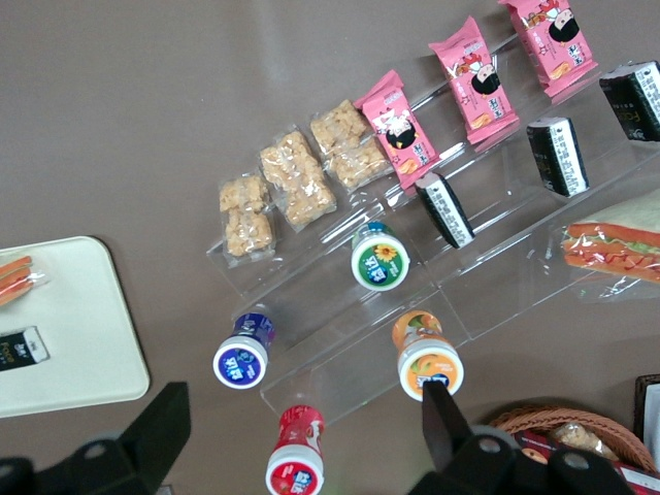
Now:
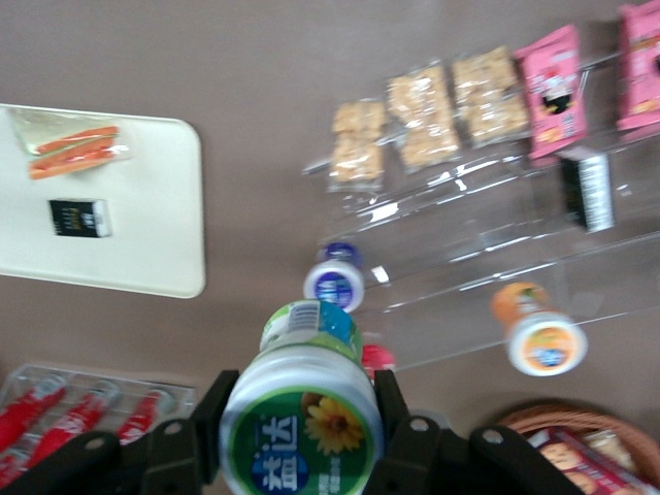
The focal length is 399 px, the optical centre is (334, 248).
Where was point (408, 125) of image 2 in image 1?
[285, 189]
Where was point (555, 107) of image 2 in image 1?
[400, 143]
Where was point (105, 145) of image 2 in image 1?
[22, 276]
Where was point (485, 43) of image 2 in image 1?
[333, 99]
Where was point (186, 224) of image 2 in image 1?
[117, 328]
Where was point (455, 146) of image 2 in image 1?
[327, 199]
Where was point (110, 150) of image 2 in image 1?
[28, 279]
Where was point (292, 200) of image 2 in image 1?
[207, 281]
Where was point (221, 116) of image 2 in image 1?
[120, 222]
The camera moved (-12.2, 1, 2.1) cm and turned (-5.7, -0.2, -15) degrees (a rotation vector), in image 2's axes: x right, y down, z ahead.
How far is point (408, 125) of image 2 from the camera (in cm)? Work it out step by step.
Match in image 1: (285, 189)
Lens distortion: small
Corrected for the turn = (285, 189) rotated by (5.7, 0.2, 15) degrees = (308, 137)
Disparity in x = 308 - 408 = -100 px
Pixels from centre = 308 - 334 = -26 px
Depth = (focal length * move right - pixels from centre * move ahead) / disparity = (399 * (-12.2) - (-26) * 2.1) / (-100) = (-4867.8 - (-54.6)) / (-100) = -4813.2 / (-100) = 48.1 cm
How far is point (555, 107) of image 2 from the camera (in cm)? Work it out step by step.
Match in image 1: (400, 143)
Lens distortion: small
Corrected for the turn = (400, 143) rotated by (5.7, 0.2, 15) degrees = (434, 121)
Disparity in x = 434 - 555 = -121 px
Pixels from centre = 434 - 334 = 100 px
Depth = (focal length * move right - pixels from centre * move ahead) / disparity = (399 * (-12.2) - 100 * 2.1) / (-121) = (-4867.8 - 210) / (-121) = -5077.8 / (-121) = 42.0 cm
